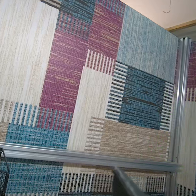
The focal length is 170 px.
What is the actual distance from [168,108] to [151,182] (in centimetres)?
32.6

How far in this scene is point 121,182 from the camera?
3.75 inches

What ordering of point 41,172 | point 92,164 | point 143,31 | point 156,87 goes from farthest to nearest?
point 156,87 > point 143,31 > point 92,164 > point 41,172

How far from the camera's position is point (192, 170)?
0.927 metres

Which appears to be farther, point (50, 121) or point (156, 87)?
point (156, 87)

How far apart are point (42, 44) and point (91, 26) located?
0.208 metres

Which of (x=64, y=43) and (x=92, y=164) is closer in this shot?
(x=64, y=43)

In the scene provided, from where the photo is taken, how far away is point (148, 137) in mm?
880

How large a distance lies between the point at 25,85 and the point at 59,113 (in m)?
0.145

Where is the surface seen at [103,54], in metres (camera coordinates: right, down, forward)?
(0.015, -0.154, 0.672)

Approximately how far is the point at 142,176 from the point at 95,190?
0.859 ft

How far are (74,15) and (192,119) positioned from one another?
0.712 metres

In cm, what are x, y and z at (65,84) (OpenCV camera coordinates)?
(-11.2, -4.3, 57.3)

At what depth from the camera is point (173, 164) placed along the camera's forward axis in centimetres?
89.3

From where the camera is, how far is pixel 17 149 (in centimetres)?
44.6

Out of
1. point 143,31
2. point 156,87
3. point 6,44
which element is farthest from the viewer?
point 156,87

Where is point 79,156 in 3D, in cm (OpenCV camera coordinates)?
(-6.8, 17.5, 58.4)

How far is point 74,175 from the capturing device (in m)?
0.628

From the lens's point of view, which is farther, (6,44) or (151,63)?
(151,63)

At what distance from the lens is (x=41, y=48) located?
0.506 m

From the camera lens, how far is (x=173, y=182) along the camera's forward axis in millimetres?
959

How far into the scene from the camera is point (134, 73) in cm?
79.4

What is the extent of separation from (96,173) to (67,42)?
46.3 centimetres
